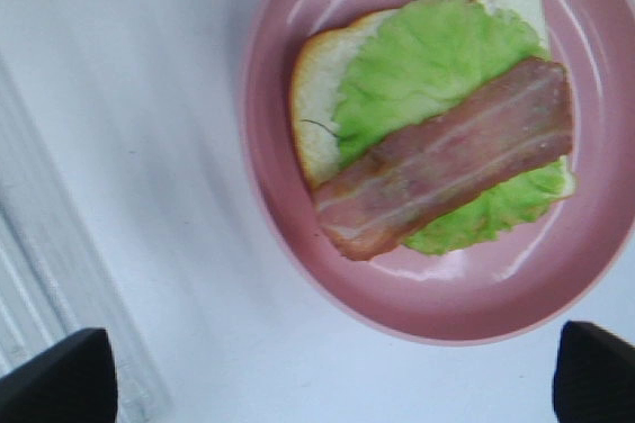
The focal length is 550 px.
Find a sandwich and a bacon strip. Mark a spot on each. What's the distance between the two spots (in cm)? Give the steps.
Sandwich: pixel (431, 118), depth ~ 25.4 cm
Bacon strip: pixel (431, 167), depth ~ 25.4 cm
Gap across the image ~ 2.2 cm
Depth gap = 25.4 - 25.4 = 0.0 cm
Straight-line distance = sqrt(gap across the image**2 + depth gap**2) = sqrt(2.2**2 + 0.0**2) = 2.2 cm
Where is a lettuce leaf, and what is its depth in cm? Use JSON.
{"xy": [439, 48], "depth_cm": 25.3}
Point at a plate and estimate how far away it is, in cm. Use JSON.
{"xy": [484, 293], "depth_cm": 28.9}
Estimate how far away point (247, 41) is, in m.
0.23
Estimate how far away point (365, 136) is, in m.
0.25
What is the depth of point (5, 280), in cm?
25.0
